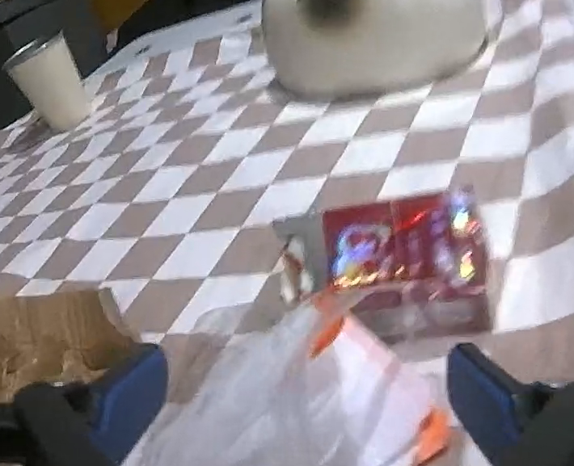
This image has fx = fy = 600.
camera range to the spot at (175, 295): 12.2in
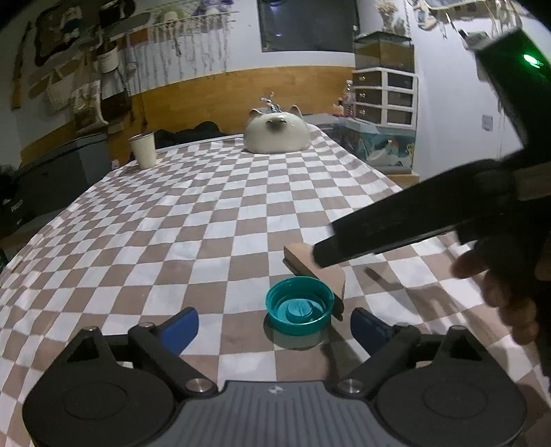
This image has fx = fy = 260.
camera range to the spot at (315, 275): 8.2in
